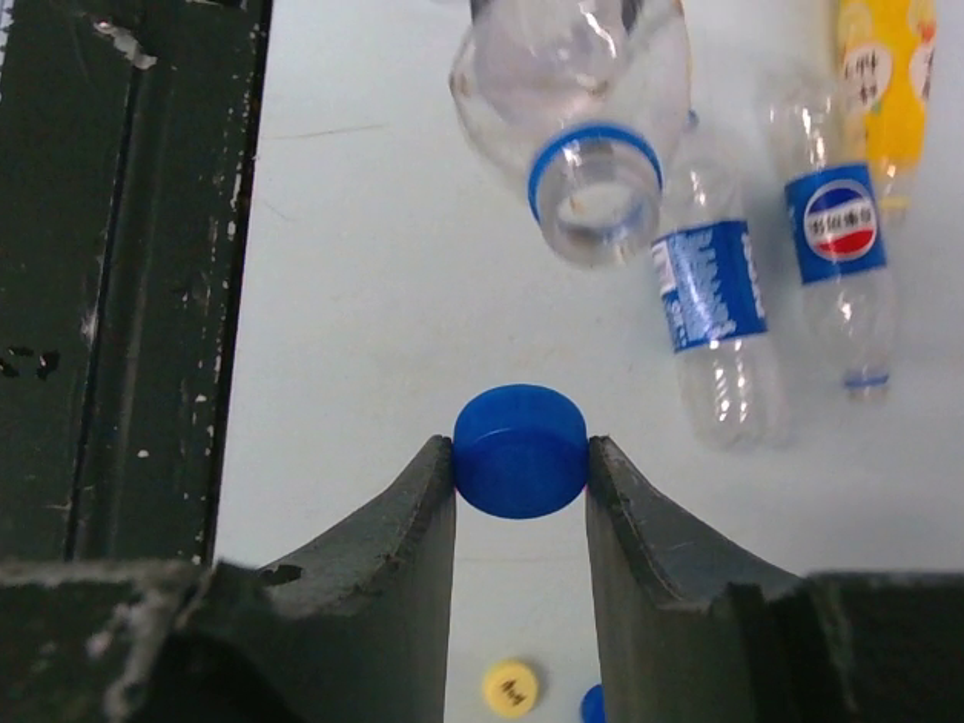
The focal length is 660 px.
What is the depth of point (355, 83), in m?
0.402
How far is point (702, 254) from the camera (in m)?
0.414
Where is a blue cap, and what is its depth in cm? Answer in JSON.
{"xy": [521, 425], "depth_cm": 13.1}
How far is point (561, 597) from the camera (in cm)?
40.4
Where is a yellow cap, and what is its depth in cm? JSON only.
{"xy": [511, 686], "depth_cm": 37.6}
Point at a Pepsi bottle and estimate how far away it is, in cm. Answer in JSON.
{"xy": [851, 300], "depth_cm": 46.6}
